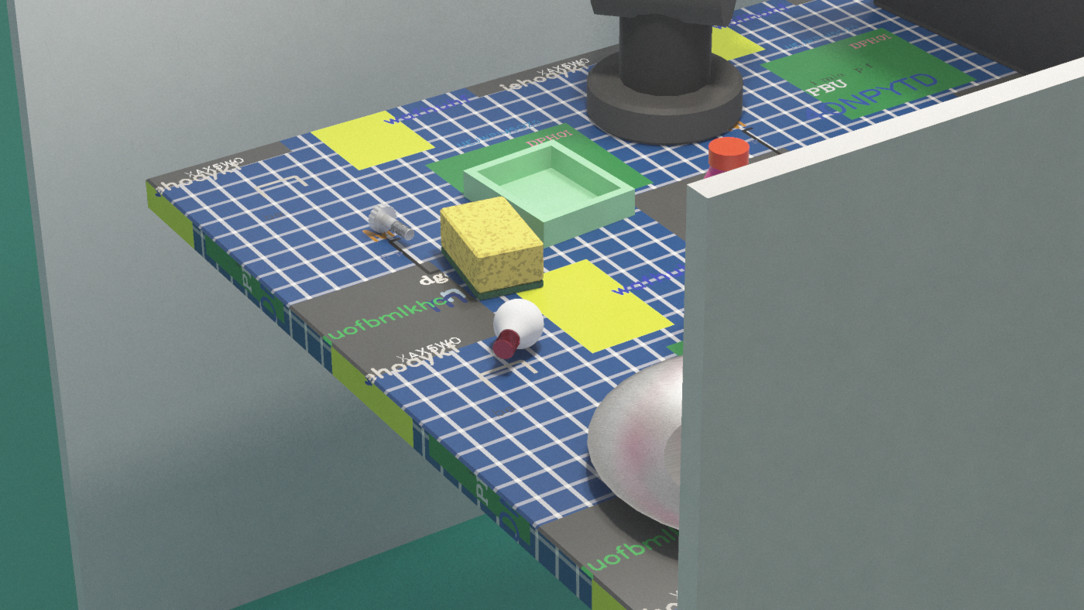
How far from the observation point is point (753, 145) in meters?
2.323

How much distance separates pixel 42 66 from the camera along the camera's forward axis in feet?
8.024

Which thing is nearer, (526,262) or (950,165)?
(950,165)

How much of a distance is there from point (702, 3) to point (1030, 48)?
0.324 metres

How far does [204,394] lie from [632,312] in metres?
0.755

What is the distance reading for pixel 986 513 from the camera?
177.9 centimetres

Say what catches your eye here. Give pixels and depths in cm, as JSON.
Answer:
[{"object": "bulb", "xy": [516, 327], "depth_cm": 201.0}, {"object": "tray", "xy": [553, 191], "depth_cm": 224.7}]

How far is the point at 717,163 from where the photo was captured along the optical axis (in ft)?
6.527

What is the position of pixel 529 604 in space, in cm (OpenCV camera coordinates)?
(-1.3, 31.9, 285.7)

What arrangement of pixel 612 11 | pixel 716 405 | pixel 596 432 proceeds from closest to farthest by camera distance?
1. pixel 716 405
2. pixel 596 432
3. pixel 612 11

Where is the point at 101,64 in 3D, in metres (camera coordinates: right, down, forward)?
(-0.406, -0.221, 2.479)

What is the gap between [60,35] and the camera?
2.443 meters

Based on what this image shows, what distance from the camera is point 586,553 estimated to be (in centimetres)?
181.0

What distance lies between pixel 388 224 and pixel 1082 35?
2.023ft

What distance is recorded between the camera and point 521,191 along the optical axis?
2.247m

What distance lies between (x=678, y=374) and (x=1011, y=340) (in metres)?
0.329

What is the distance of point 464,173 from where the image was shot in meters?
2.235

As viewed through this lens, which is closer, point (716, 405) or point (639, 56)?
point (716, 405)
